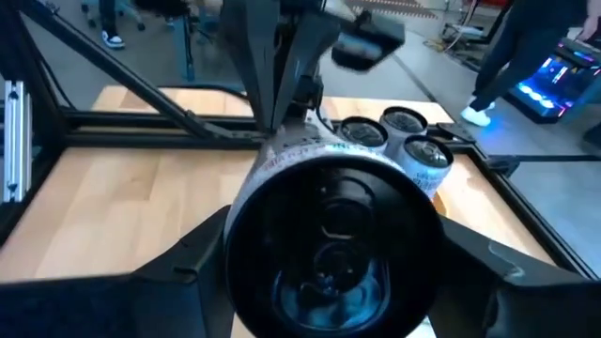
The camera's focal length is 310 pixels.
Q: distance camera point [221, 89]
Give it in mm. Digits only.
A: 668
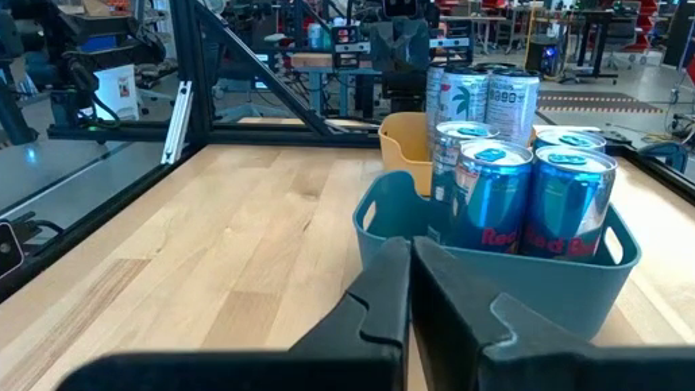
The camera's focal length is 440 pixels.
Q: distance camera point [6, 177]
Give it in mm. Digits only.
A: 2634
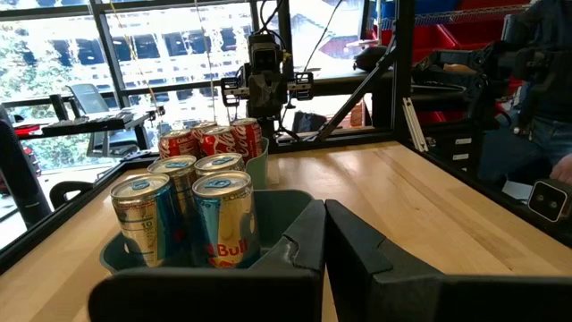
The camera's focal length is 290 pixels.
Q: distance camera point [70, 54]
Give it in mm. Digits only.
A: 3305
